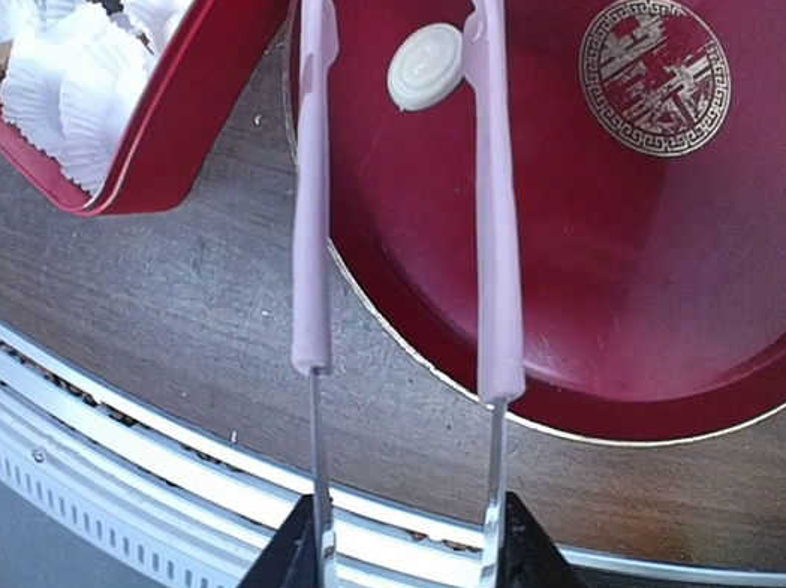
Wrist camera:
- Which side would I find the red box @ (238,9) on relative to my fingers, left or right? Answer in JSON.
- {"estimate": "left"}
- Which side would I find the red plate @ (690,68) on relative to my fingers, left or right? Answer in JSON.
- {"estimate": "right"}
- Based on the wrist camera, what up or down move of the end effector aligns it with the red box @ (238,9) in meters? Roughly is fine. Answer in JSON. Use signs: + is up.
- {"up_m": 0.10}
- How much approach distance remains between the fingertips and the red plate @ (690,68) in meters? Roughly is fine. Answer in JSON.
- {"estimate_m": 0.14}
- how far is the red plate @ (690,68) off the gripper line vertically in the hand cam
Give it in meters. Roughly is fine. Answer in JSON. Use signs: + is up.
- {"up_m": 0.08}
